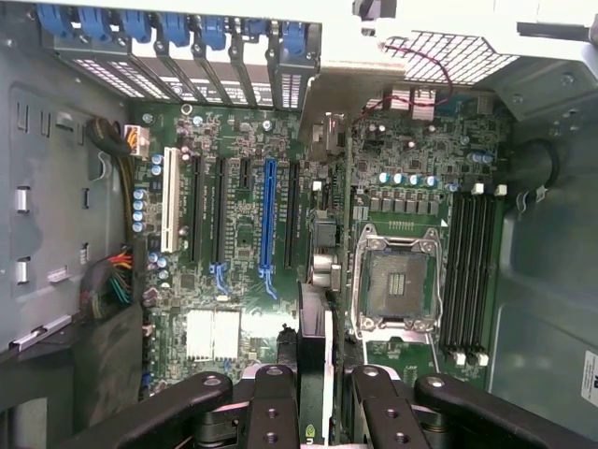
From where this photo was taken, how far away is the gpu at (312, 360)?
A: 20.8 cm
B: 12.4 cm
B

Can you tell how far the spot at pixel (274, 187) is from the camera?
A: 21.0 cm
B: 14.2 cm
C: 31.1 cm
C

Which one is farther, camera-wise: the spot at pixel (577, 91) or the spot at pixel (133, 83)?
A: the spot at pixel (577, 91)
B: the spot at pixel (133, 83)
B

How far away from the viewer does the spot at pixel (562, 21) sit?
A: 4.1 cm
B: 1.9 cm
C: 18.1 cm
D: 8.6 cm
C

depth from camera for the spot at pixel (543, 388)
A: 26.2 cm
B: 49.5 cm
A

Which would the camera see as farther away: the spot at pixel (27, 267) or the spot at pixel (561, 235)?
A: the spot at pixel (27, 267)
B: the spot at pixel (561, 235)
B

What's the length of the vector from the spot at pixel (561, 235) to the gpu at (312, 360)?
A: 22.6 cm
B: 14.5 cm
A

